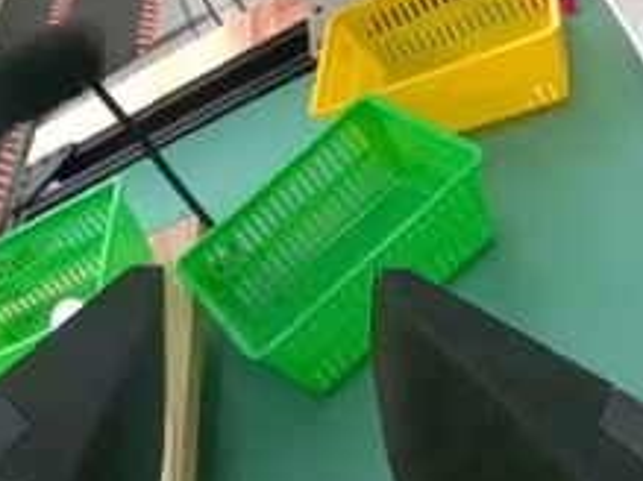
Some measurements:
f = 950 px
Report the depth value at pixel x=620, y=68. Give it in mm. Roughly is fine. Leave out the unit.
561
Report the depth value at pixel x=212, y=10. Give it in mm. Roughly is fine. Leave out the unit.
1419
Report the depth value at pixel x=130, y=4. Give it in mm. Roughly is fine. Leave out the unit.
3128
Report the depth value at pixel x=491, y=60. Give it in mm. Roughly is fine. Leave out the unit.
549
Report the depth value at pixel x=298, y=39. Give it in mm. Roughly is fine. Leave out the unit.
757
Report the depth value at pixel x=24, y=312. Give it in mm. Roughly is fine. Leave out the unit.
642
